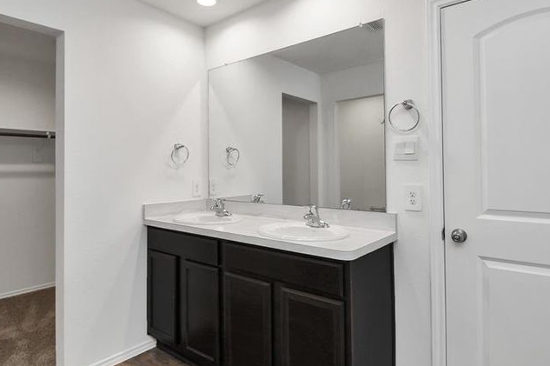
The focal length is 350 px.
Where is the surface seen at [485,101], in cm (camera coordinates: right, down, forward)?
(99, -39, 170)

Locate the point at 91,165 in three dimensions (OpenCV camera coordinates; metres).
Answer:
(-1.18, -0.11, 2.19)

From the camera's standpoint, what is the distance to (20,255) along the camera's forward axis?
3.43 metres

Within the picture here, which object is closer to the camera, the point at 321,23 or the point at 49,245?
the point at 321,23

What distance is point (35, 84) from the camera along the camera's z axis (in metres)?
3.46

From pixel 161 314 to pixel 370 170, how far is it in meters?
1.70

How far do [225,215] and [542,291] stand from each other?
1.84 meters

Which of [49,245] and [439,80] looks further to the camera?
[49,245]

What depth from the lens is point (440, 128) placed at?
1805 mm

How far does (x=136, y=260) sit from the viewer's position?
8.16 feet

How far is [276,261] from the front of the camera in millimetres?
1798

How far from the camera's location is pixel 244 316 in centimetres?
195

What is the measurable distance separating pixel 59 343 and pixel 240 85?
2100 mm

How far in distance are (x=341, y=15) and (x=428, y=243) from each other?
1.40 meters

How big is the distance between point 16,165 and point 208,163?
2.05 m

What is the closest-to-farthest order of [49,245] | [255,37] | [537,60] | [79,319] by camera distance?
[537,60], [79,319], [255,37], [49,245]

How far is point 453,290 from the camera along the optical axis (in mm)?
1818

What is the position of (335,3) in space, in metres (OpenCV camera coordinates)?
(0.37, -1.10, 2.13)

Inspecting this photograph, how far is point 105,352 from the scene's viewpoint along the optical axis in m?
2.29

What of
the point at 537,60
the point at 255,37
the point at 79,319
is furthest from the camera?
the point at 255,37

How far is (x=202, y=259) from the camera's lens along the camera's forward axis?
7.09ft

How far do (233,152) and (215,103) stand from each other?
0.46m

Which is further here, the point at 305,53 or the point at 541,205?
the point at 305,53
